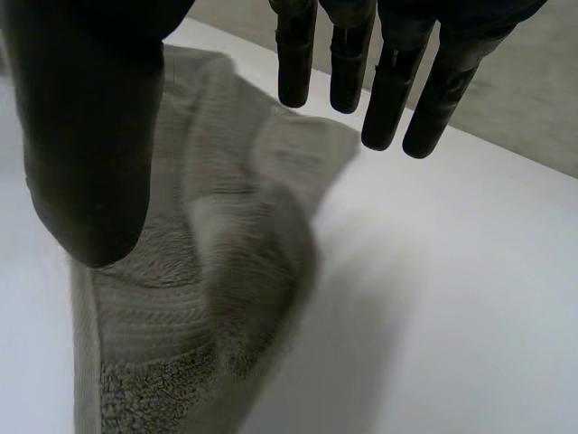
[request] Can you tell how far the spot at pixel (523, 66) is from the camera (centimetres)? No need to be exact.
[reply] about 54 cm
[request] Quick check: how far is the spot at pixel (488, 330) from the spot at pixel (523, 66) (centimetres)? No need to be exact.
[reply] about 42 cm
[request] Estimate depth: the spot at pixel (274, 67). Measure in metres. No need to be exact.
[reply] about 0.68 m
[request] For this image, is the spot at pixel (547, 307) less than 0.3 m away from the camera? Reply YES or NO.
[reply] NO
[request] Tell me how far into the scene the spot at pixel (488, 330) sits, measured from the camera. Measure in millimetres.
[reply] about 335 mm
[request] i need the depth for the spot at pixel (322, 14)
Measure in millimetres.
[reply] about 675 mm
